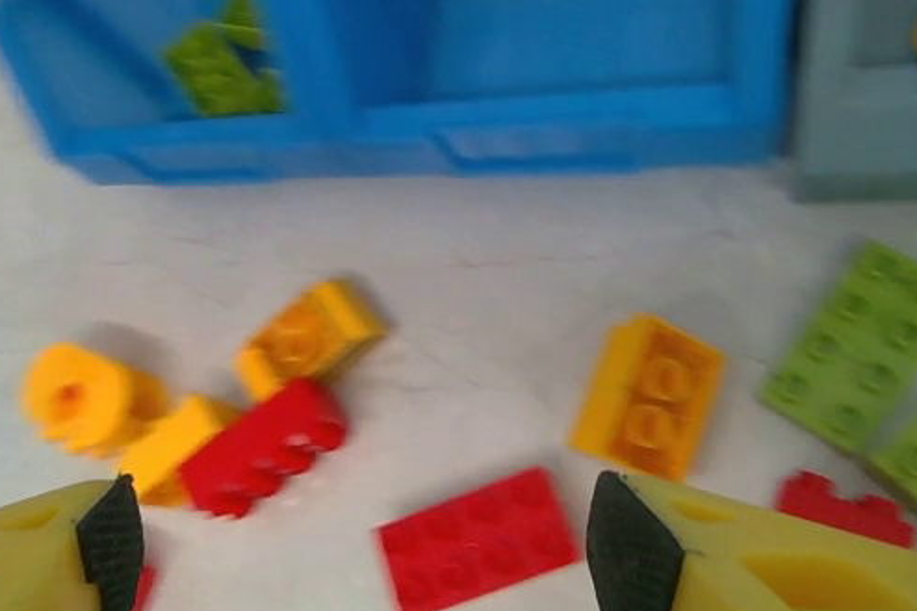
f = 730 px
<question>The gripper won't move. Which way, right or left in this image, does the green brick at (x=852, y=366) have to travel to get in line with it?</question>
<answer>left</answer>
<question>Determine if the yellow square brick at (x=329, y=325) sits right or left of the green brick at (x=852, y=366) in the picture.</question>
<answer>left</answer>
